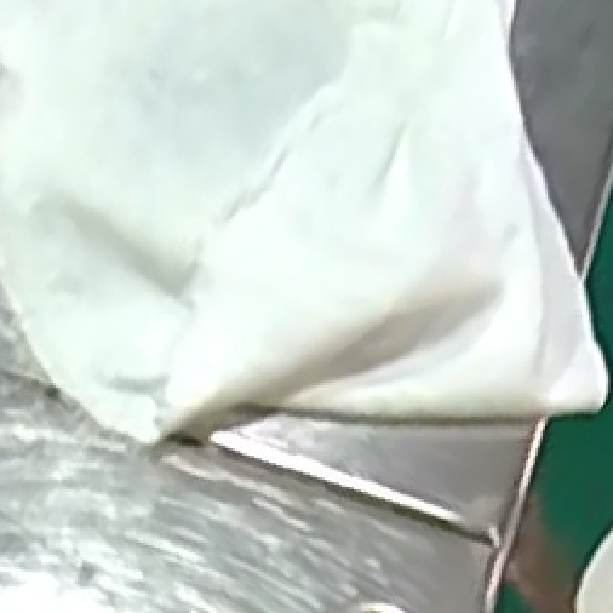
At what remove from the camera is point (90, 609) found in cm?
33.4

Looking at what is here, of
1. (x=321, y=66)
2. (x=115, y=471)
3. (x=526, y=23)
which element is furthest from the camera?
(x=526, y=23)

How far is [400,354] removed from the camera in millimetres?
366

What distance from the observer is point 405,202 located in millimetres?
379

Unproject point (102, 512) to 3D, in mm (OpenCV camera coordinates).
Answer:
(-45, 46, 346)

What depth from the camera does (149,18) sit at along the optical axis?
1.352 ft

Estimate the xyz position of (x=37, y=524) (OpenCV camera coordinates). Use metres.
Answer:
(-0.060, 0.048, 0.345)

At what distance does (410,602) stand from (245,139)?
120 mm

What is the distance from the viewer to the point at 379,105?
0.393m

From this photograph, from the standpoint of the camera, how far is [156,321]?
0.367 m

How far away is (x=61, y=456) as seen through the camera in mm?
354

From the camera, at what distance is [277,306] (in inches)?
14.27

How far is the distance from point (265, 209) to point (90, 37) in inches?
2.85

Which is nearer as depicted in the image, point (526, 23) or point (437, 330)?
point (437, 330)

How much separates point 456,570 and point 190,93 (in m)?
0.138

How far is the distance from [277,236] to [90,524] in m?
0.082

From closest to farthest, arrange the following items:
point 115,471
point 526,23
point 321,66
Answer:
1. point 115,471
2. point 321,66
3. point 526,23

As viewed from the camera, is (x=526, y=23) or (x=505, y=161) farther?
(x=526, y=23)

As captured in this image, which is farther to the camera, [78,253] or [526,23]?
[526,23]

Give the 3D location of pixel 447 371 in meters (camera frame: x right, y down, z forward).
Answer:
(0.033, 0.015, 0.368)

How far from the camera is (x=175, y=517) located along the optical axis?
34.9cm

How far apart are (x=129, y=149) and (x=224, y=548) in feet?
0.338
